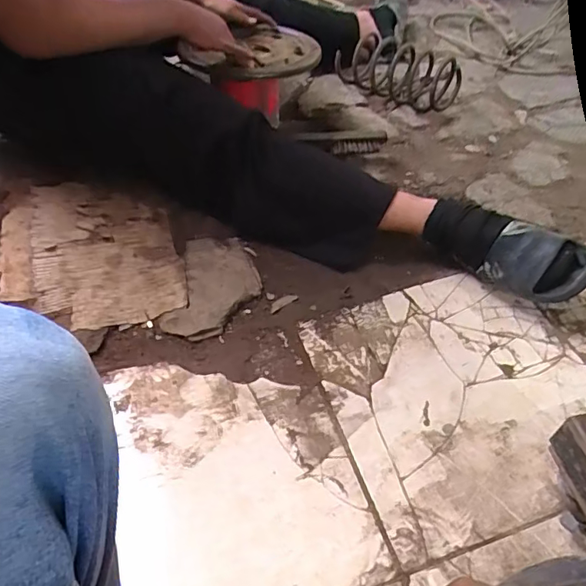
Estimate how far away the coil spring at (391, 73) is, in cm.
127.0
